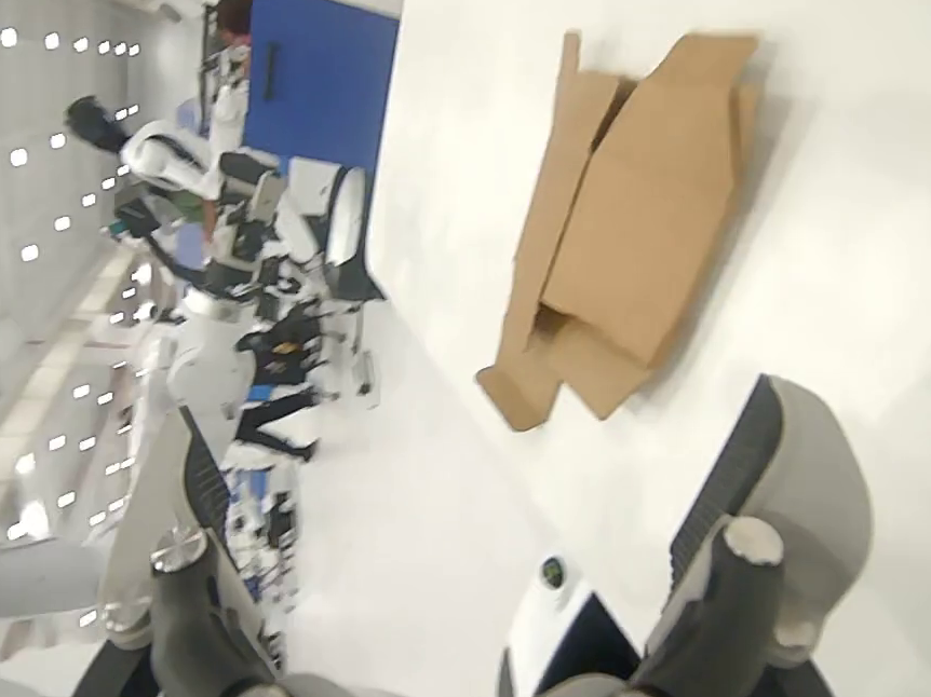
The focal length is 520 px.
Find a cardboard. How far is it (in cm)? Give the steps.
Location: (644, 166)
Edge pixels: (579, 395), (668, 55)
Apparent span = sqrt((668 - 579)^2 + (395 - 55)^2) = 351 px
Real span: about 16.7 cm
Depth = focal length * real span / apparent span = 520 * 16.7 / 351 = 24.7 cm
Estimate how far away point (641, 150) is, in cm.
24.1
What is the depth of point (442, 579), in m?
2.122
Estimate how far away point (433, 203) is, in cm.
52.7
